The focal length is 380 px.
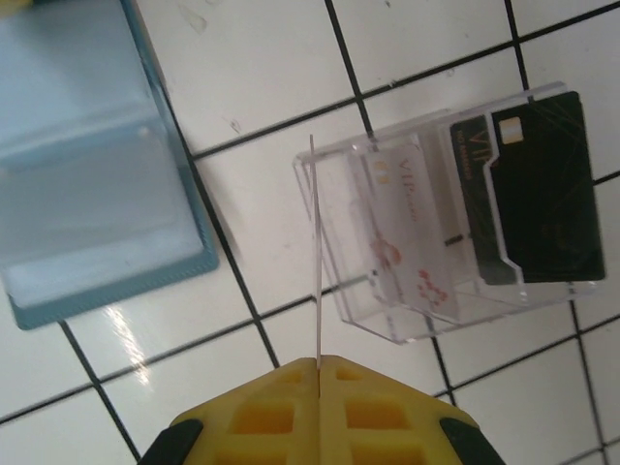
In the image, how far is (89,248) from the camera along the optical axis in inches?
7.77

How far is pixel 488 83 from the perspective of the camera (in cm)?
22.4

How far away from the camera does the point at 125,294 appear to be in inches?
7.93

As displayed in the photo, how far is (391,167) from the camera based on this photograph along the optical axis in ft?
0.610

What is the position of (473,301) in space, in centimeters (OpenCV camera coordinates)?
(9.4, 3.8, 22.0)

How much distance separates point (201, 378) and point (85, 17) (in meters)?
0.203

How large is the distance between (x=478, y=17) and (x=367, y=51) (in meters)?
0.068

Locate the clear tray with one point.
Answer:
[337, 242]

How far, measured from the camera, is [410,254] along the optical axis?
0.199m

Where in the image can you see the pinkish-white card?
(402, 232)

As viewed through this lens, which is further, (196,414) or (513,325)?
(513,325)

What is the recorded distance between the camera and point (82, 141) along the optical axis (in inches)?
7.52

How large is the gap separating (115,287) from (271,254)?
3.35 inches

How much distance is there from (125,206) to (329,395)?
167 mm

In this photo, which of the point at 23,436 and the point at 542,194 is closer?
the point at 542,194

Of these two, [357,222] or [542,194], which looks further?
[357,222]

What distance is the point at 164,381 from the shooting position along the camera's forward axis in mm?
227

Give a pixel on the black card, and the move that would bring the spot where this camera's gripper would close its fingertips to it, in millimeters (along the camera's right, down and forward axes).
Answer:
[542, 194], offset (108, -54, 85)

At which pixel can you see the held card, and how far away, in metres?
(318,254), 0.227 metres

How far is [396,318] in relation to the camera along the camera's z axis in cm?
23.6

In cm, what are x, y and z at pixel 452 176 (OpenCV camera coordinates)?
(7.7, -3.2, 20.4)
